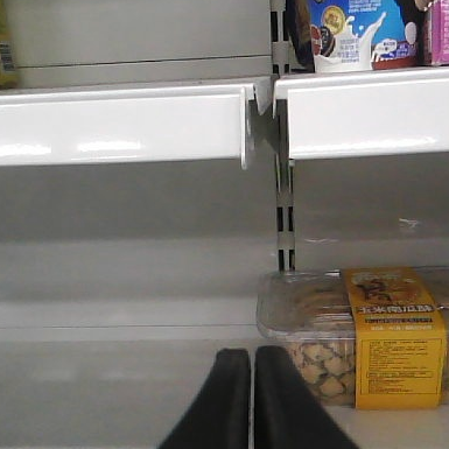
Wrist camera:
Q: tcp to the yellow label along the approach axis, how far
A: ~31.7 cm
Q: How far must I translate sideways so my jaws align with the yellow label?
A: 11.9 cm right
